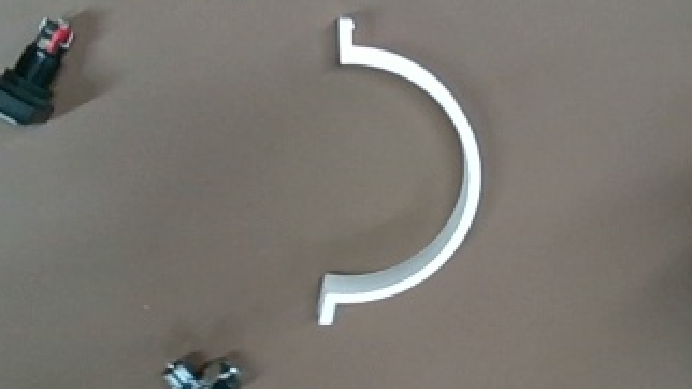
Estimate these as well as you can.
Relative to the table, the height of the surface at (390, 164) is 0.0 cm.
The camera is 50.2 cm above the table.
